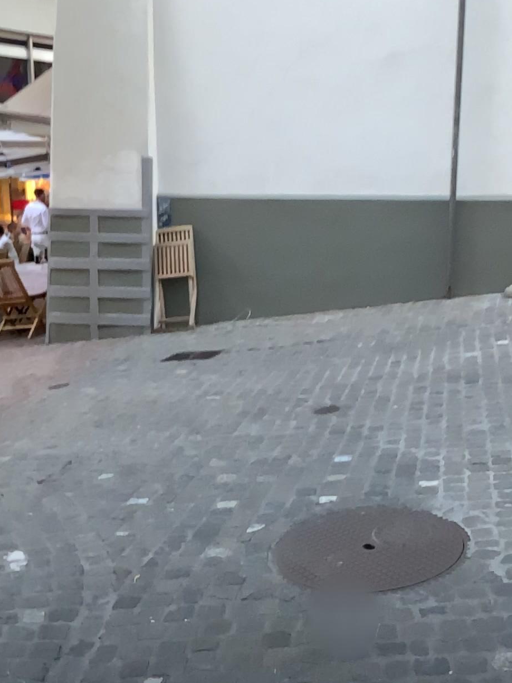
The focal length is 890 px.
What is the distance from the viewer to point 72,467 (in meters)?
4.47

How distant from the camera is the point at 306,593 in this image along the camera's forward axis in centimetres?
290

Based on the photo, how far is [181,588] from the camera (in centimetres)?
302

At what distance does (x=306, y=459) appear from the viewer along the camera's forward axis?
13.8 ft

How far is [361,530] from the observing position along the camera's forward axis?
10.9 ft

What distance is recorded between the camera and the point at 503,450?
155 inches

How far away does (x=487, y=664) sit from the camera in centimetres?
236

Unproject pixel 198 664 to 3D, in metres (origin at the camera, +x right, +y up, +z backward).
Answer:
(-0.16, -0.91, -2.55)

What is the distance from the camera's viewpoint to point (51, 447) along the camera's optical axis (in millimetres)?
4894

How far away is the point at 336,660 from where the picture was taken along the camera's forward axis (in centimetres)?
248

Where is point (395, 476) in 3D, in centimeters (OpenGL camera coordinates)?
(60, -59, -384)

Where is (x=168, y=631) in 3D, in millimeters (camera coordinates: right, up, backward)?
(-264, -884, -2749)
